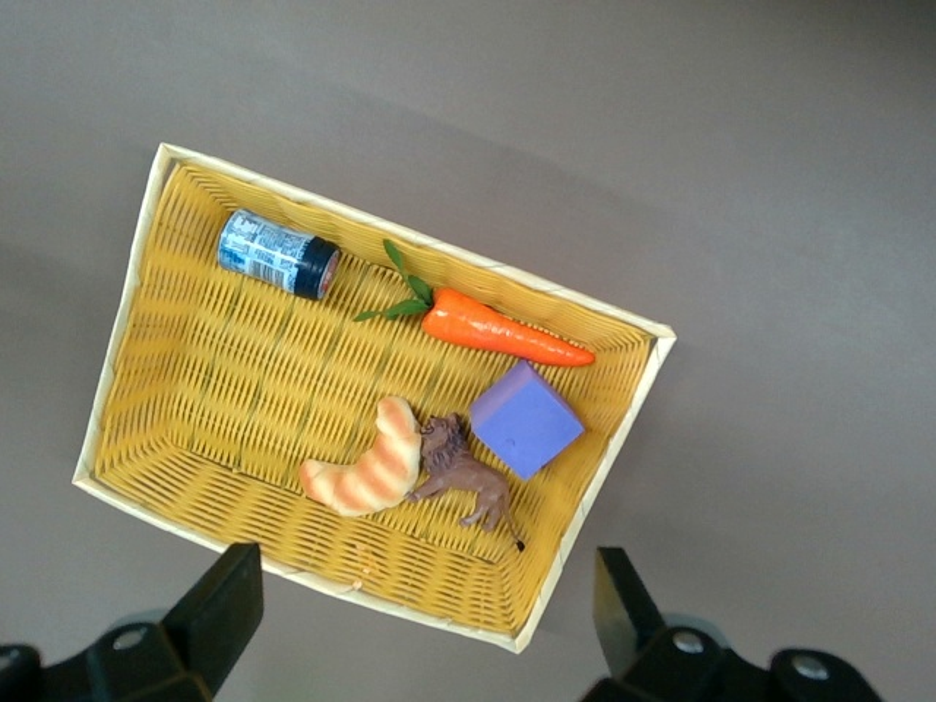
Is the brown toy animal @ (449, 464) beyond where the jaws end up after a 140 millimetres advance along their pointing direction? yes
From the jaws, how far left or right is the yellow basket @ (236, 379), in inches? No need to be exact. left: 7 inches
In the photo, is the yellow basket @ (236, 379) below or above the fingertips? above
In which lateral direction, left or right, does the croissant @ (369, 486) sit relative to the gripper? left
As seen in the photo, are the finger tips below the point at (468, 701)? no
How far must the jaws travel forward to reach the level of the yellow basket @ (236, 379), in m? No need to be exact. 0.33 metres
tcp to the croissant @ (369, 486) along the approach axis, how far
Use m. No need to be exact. 0.30 metres
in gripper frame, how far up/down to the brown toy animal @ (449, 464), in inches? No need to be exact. down: 3 inches
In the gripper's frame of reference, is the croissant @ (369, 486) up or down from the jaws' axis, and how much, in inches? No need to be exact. down: 3 inches
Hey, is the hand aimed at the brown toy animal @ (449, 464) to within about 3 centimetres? no
